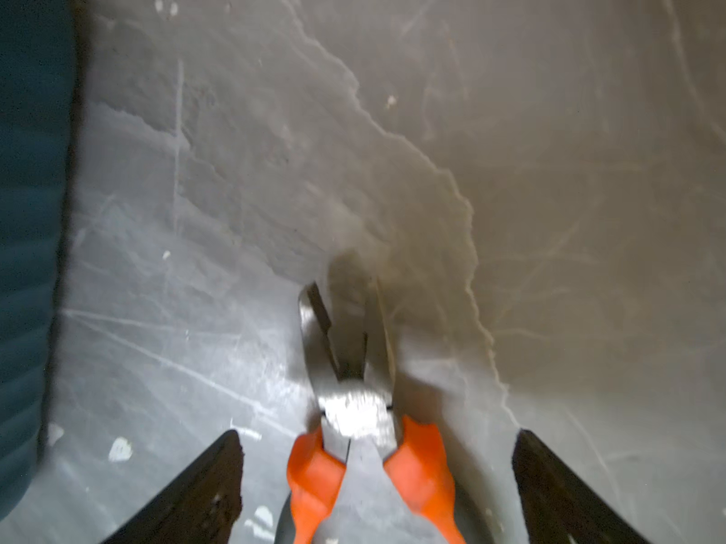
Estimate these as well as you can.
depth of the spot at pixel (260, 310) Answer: Approximately 11.4 centimeters.
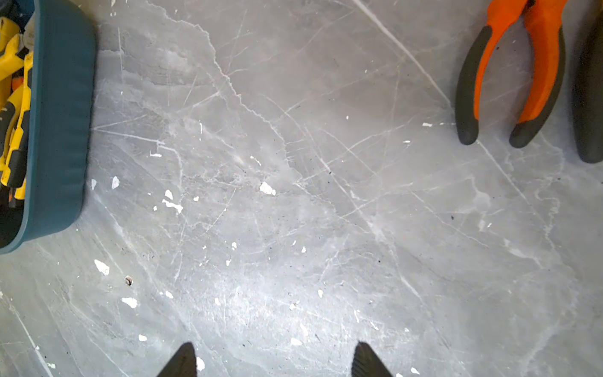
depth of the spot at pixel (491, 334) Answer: Approximately 22.8 centimeters.
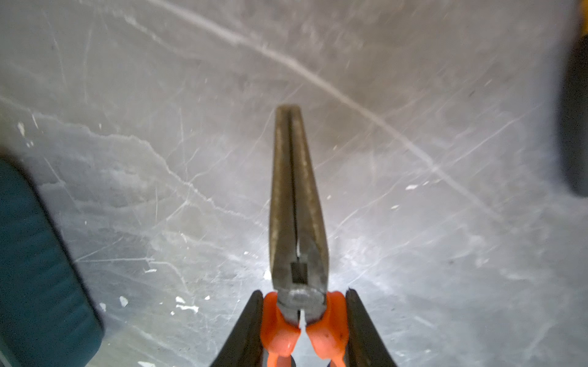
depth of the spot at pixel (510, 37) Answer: Approximately 11.3 centimeters.
